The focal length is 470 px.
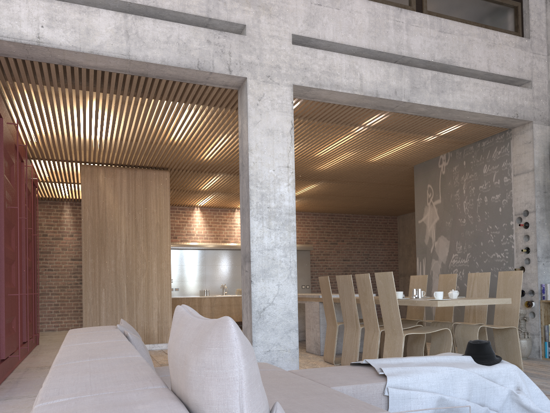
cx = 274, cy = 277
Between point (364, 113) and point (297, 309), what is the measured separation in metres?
2.80

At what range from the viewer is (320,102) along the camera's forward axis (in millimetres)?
5676

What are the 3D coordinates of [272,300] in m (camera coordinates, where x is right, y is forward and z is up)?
(-0.03, 4.97, -0.25)

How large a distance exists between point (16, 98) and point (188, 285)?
283 inches

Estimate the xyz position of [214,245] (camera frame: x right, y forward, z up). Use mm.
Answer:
(-1567, 12216, 831)

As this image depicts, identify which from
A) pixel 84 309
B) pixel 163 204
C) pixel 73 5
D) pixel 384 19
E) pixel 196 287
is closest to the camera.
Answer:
pixel 73 5

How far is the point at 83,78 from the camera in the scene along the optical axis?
4886 mm

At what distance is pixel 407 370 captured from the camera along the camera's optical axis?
3087mm

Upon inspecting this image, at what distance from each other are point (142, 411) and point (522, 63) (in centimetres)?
730

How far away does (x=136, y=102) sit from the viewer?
556 centimetres

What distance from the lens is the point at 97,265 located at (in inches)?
315

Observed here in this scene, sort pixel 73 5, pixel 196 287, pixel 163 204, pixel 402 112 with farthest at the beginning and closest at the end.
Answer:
pixel 196 287, pixel 163 204, pixel 402 112, pixel 73 5

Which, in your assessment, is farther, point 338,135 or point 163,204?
point 163,204

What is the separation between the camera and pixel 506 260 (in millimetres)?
6894

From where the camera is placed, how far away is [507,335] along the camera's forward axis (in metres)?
5.55

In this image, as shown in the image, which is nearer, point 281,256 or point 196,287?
point 281,256

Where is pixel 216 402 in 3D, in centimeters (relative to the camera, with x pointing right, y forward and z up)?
(-12, 94, -25)

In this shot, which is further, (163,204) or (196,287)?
(196,287)

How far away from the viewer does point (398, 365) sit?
326 centimetres

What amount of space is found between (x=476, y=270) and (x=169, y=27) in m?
5.57

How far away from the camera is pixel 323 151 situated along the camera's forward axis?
7738mm

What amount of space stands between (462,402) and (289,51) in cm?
402

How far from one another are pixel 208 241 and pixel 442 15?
322 inches
